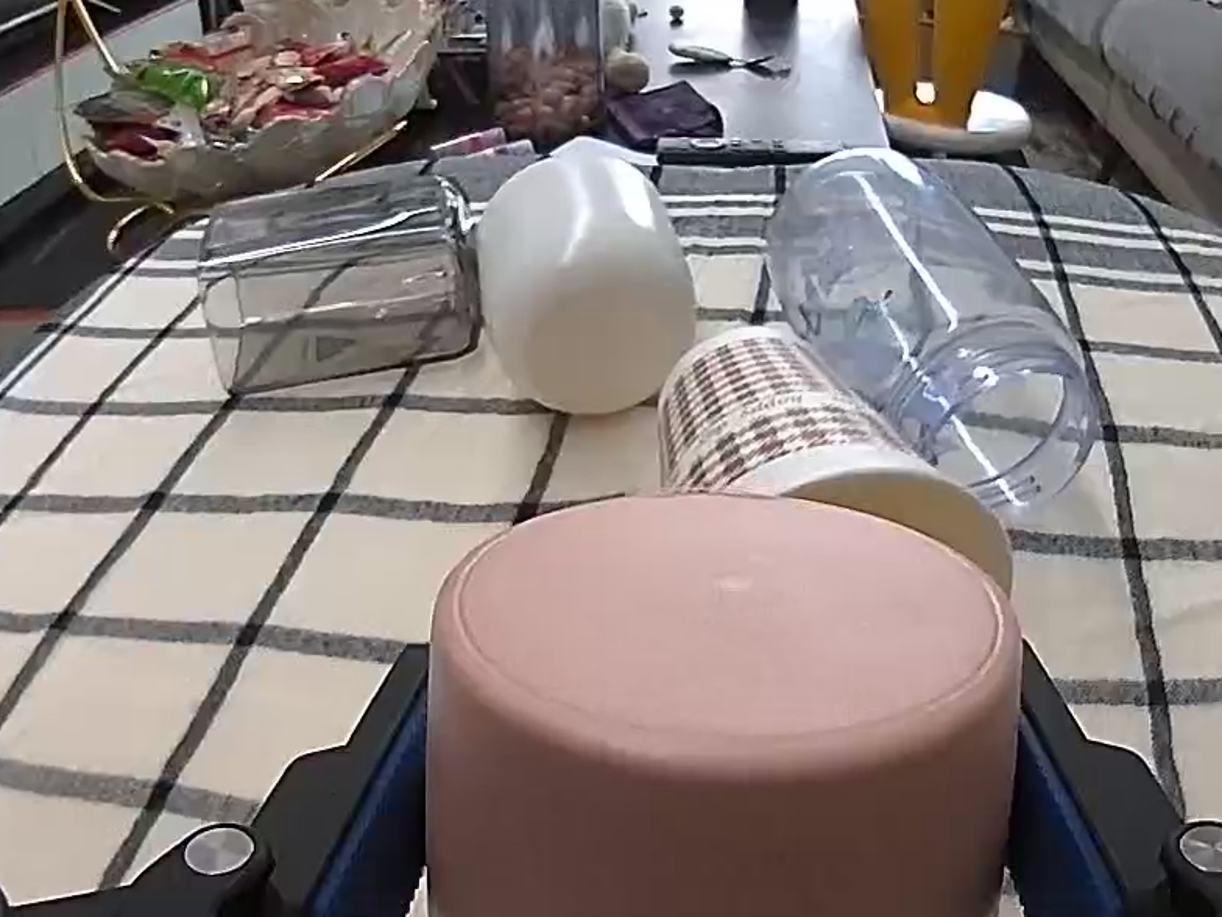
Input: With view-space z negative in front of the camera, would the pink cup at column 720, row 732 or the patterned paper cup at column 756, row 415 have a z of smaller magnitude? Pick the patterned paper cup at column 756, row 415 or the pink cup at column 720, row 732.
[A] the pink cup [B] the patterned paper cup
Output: A
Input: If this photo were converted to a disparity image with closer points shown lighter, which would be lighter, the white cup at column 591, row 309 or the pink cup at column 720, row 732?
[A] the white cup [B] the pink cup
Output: B
